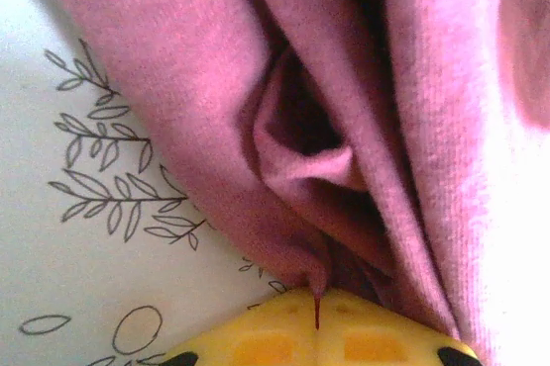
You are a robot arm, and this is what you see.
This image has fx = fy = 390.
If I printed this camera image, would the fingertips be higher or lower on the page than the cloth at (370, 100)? lower
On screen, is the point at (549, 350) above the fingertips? no
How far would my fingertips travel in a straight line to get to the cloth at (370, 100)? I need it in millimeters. 57 mm
